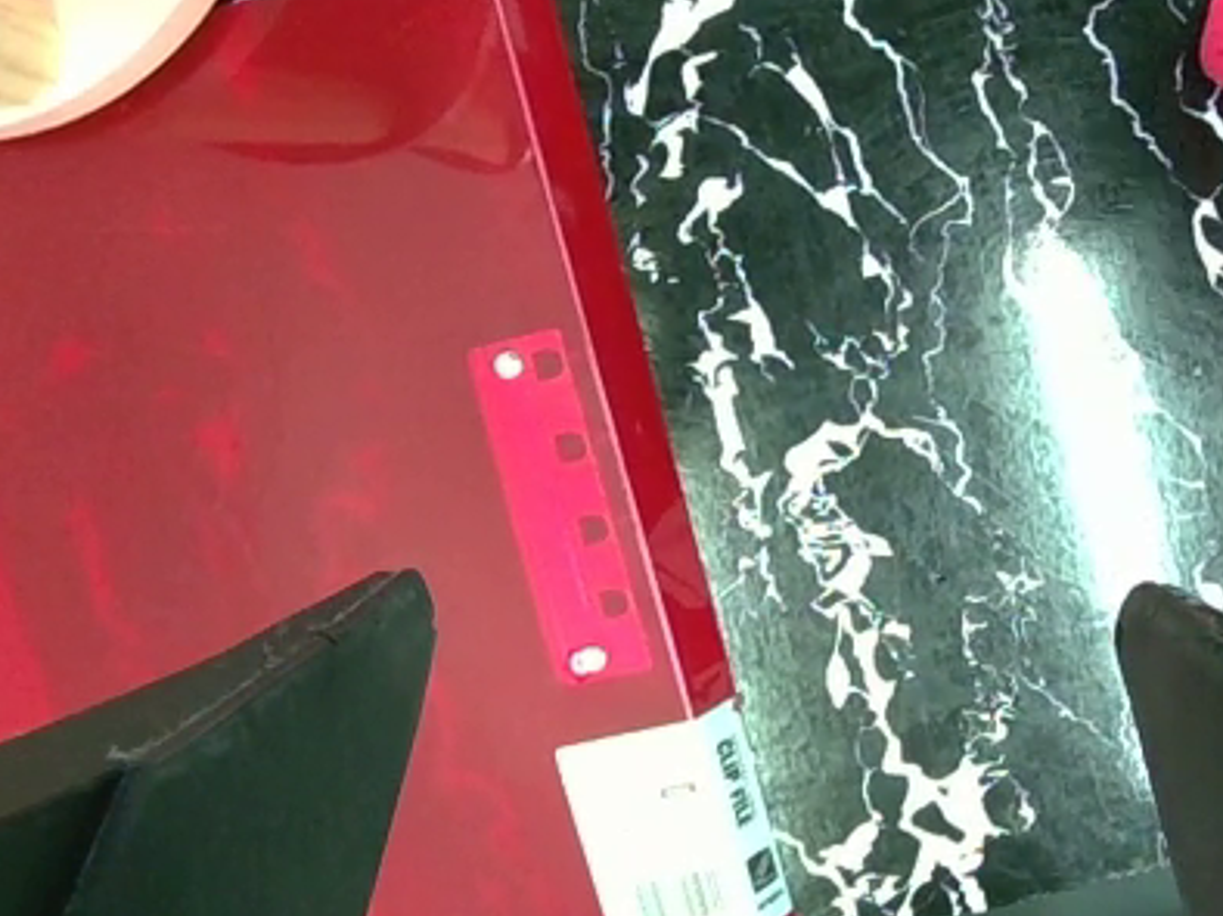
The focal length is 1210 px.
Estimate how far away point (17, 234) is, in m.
0.334
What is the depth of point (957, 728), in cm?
36.3
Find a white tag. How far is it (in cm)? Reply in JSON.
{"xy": [678, 843], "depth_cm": 35.3}
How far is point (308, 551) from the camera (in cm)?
34.5
